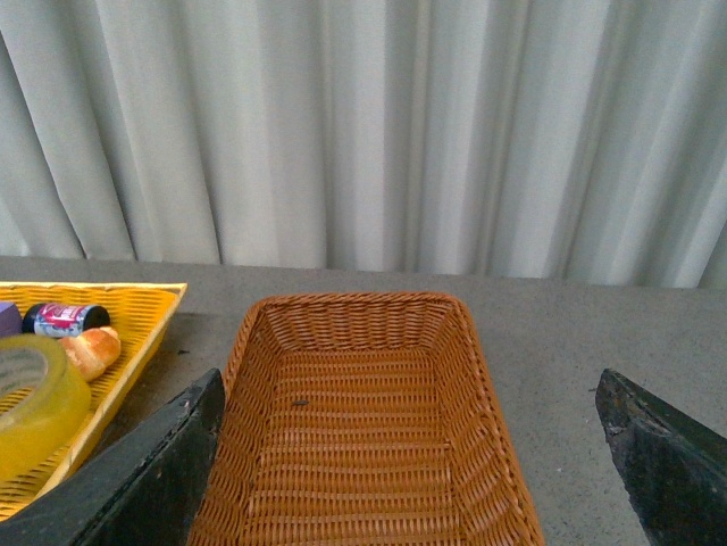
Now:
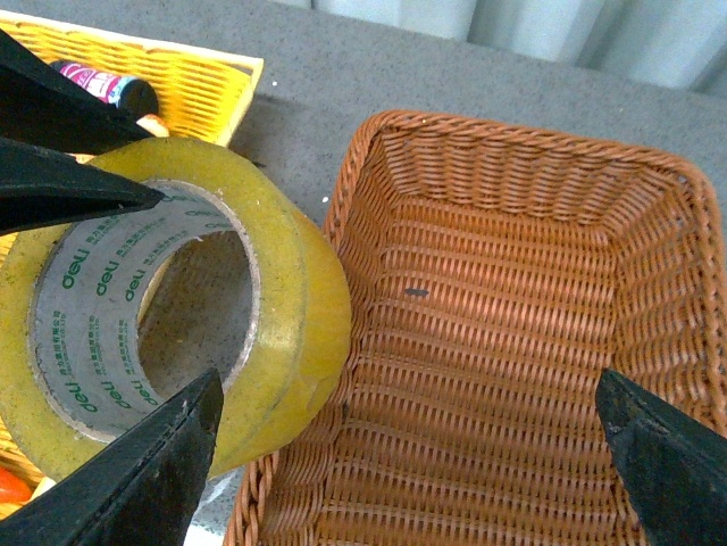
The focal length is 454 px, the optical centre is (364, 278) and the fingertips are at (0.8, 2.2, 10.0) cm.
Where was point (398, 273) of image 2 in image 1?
[286, 395]
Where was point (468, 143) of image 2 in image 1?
[321, 308]
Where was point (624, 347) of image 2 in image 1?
[444, 408]
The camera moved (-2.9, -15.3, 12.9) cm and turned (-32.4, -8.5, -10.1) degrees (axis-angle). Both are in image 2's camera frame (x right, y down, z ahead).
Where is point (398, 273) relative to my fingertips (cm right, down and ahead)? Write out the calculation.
Same point in image 1: (286, 395)
Lens distortion: small
With the camera's turn undone = (286, 395) rotated by (32.4, 8.5, 10.1) degrees = (359, 122)
Shift in y = 122 - 273 = -151 px
Pixels from centre = 122 - 278 = -156 px
Depth = (focal length * move down - pixels from centre * move ahead) / shift = (454 * (-15.3) - (-156) * 12.9) / (-151) = (-6946.2 - (-2012.4)) / (-151) = -4933.8 / (-151) = 32.7 cm
Right of the camera = (x - centre x) * depth / focal length = (398 - 364) * 32.7 / 454 = 2.4 cm
Down from the camera = (y - centre y) * depth / focal length = (273 - 278) * 32.7 / 454 = -0.4 cm
Offset = (right, down, depth) - fingertips = (2.4, -0.4, 32.7) - (0.8, 2.2, 10.0) = (1.6, -2.6, 22.7) cm
Between the fingers? no
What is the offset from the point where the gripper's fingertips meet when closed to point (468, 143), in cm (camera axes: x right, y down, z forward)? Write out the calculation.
Same point in image 1: (321, 308)
Lens distortion: small
With the camera's turn undone = (321, 308) rotated by (32.4, 8.5, 10.1) degrees = (409, 28)
Shift in y = 28 - 143 = -115 px
Pixels from centre = 28 - 278 = -250 px
Depth = (focal length * move down - pixels from centre * move ahead) / shift = (454 * (-15.3) - (-250) * 12.9) / (-115) = (-6946.2 - (-3225)) / (-115) = -3721.2 / (-115) = 32.4 cm
Right of the camera = (x - centre x) * depth / focal length = (468 - 364) * 32.4 / 454 = 7.4 cm
Down from the camera = (y - centre y) * depth / focal length = (143 - 278) * 32.4 / 454 = -9.6 cm
Offset = (right, down, depth) - fingertips = (7.4, -9.6, 32.4) - (0.8, 2.2, 10.0) = (6.6, -11.8, 22.4) cm
Between the fingers? no
